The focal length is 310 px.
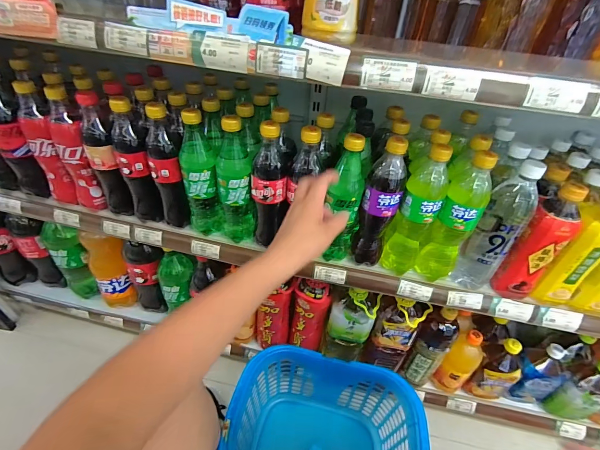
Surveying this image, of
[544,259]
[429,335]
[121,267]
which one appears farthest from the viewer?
[121,267]

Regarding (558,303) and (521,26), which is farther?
(558,303)

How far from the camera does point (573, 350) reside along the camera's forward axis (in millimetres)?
748

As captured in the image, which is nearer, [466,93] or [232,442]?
[466,93]

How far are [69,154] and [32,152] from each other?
85mm

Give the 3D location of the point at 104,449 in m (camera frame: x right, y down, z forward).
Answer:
(-0.152, 0.174, 0.241)

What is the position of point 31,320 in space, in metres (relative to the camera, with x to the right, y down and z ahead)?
(-1.000, 0.355, 1.158)

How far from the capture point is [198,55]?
38.2 cm

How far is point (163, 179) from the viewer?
545 millimetres

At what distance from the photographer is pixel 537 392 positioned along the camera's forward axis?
0.76 meters

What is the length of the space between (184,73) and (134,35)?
0.29 m

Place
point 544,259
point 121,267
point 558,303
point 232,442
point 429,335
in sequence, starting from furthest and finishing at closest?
point 121,267 > point 429,335 > point 232,442 > point 558,303 > point 544,259

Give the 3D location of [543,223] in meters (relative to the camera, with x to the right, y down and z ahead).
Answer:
(0.368, -0.003, 0.471)

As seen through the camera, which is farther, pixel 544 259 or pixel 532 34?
pixel 544 259

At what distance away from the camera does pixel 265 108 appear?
0.56 metres

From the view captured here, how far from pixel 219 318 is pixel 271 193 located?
246 millimetres

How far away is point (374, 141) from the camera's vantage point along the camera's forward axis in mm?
600

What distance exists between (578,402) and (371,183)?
745mm

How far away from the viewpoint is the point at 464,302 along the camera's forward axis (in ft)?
1.85

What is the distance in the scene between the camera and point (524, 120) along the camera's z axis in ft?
1.94

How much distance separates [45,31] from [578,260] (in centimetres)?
83.6

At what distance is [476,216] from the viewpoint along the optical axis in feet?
1.55

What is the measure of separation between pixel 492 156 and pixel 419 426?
1.867 ft
